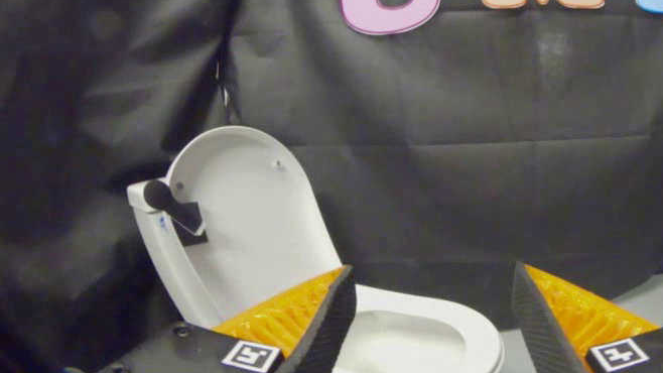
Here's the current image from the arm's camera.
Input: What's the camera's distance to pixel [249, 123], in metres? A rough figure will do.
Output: about 0.87 m
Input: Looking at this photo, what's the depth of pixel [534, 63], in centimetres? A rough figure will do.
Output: about 58 cm
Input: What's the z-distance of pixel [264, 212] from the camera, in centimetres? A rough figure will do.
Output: about 61 cm
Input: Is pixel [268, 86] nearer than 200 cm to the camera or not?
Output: yep
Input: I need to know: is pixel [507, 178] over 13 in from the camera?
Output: yep
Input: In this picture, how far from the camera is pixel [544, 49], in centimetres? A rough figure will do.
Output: about 56 cm
